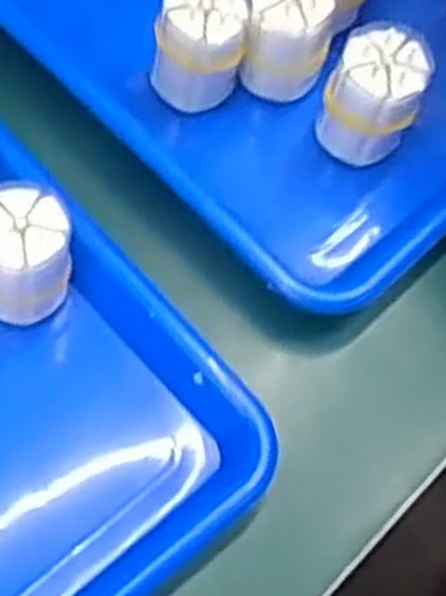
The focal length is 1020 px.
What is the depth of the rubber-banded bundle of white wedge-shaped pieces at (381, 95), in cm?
46.1
